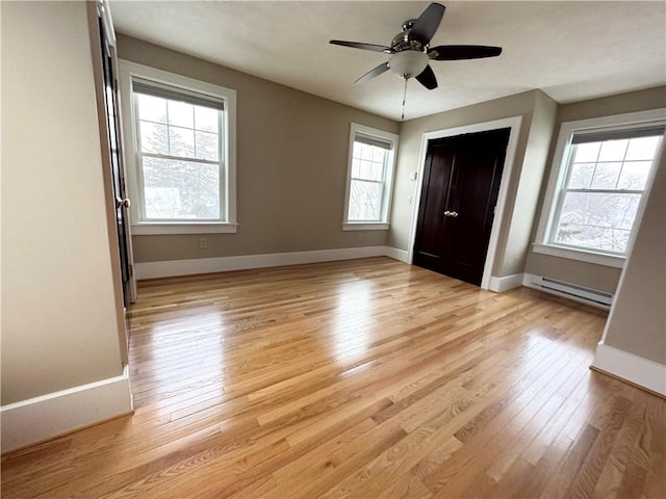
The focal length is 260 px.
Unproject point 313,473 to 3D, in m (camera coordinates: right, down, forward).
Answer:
(-0.08, 0.93, 1.08)

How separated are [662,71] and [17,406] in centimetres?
513

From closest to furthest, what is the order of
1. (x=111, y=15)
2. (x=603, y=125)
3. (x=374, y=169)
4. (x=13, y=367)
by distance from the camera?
(x=13, y=367), (x=111, y=15), (x=603, y=125), (x=374, y=169)

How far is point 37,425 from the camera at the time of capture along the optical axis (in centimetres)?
112

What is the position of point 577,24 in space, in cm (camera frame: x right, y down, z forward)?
(178, -165, 192)

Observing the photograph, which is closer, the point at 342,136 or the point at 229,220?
the point at 229,220

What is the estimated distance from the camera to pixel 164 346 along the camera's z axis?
6.06 ft

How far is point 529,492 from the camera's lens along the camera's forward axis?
1063mm

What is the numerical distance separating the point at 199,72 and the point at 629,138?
4.90 m

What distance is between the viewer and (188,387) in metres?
1.50

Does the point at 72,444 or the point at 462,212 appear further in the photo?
the point at 462,212

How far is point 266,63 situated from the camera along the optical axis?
2.91m

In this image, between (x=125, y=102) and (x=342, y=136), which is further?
(x=342, y=136)

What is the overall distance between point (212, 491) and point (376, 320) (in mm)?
1725

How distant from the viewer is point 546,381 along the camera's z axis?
1.77 meters

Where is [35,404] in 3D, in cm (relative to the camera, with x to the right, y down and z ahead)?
(-124, 65, 110)

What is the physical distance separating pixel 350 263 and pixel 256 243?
5.21 ft

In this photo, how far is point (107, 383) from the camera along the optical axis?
1229mm

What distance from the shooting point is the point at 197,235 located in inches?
130

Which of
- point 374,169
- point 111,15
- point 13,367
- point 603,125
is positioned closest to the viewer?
point 13,367

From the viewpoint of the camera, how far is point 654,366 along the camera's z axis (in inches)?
67.1

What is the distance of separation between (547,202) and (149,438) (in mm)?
4656

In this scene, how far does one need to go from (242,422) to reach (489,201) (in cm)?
372
